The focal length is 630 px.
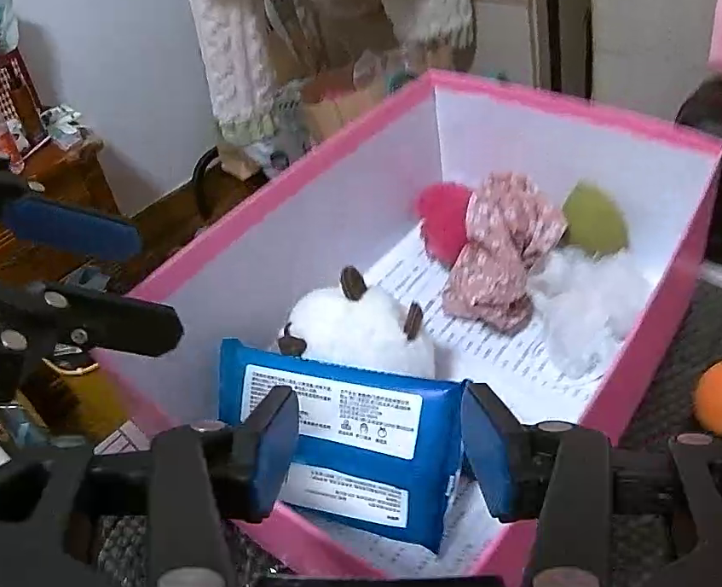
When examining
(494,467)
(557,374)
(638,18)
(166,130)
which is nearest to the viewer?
(494,467)

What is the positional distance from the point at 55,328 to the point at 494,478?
0.126m

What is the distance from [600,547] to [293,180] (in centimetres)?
30.6

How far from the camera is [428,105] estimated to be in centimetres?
42.0

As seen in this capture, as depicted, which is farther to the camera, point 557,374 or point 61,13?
point 61,13

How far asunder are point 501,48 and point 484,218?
3.474 feet

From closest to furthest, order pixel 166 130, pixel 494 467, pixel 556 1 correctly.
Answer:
pixel 494 467 → pixel 556 1 → pixel 166 130

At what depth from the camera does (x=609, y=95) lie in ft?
3.458

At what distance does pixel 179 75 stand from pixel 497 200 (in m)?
1.415

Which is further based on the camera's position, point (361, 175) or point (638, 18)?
point (638, 18)

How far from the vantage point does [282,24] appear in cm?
148.0

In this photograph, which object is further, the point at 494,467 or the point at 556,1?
the point at 556,1

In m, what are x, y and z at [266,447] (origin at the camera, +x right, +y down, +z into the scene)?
(-0.017, 0.028, 0.113)

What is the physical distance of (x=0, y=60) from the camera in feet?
3.635

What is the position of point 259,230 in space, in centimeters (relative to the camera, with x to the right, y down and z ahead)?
(-5.5, -3.4, 34.1)

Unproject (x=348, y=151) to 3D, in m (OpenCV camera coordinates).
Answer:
(-0.008, -0.085, 0.375)

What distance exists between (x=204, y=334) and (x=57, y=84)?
1.277 metres

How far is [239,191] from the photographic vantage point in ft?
5.880

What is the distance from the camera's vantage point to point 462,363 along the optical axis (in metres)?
0.364

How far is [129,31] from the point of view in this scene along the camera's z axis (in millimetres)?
1394

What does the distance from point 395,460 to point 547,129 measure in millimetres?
225

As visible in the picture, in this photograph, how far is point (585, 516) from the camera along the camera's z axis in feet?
0.223

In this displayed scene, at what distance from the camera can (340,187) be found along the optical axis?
1.247ft
